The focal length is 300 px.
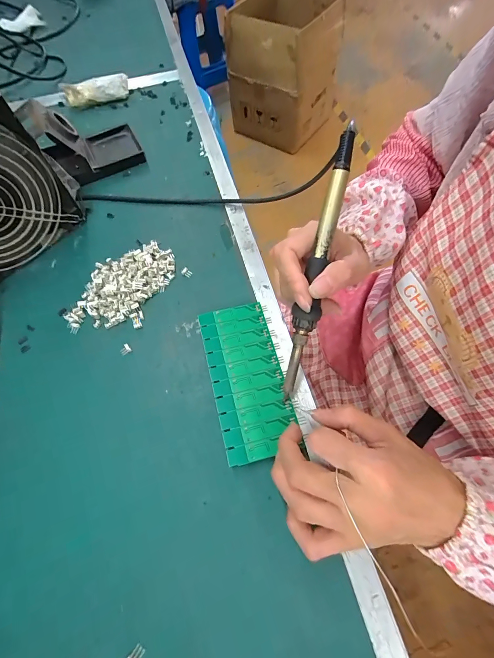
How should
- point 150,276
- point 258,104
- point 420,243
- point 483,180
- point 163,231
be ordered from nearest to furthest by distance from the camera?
point 483,180, point 420,243, point 150,276, point 163,231, point 258,104

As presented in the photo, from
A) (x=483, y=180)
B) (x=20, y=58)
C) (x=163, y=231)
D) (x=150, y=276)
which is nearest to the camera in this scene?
(x=483, y=180)

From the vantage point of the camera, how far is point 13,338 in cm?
30.2

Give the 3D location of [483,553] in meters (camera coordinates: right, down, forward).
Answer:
(0.148, 0.141, 0.191)

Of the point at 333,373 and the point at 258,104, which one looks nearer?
the point at 333,373

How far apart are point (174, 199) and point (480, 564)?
16.97 inches

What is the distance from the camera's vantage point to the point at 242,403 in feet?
0.84

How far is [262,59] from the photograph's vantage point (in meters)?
1.40

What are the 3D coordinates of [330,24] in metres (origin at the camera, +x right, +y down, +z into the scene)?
(0.354, -1.286, 1.286)

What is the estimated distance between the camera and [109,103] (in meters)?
0.47

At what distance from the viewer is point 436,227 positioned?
26.2 cm

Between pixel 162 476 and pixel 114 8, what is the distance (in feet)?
3.12

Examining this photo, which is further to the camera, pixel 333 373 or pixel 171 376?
pixel 333 373

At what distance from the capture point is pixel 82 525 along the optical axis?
23.8 cm

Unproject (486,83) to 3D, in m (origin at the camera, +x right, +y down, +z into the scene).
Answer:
(0.192, -0.197, 0.244)

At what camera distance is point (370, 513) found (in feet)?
0.61

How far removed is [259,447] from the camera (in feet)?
0.80

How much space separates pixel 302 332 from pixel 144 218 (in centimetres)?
24.7

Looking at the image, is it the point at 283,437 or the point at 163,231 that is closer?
the point at 283,437

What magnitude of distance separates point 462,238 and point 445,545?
21.7 centimetres

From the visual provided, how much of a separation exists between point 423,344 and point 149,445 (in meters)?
0.28

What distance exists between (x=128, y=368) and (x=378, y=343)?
287 mm

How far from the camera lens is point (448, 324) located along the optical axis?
0.26 m
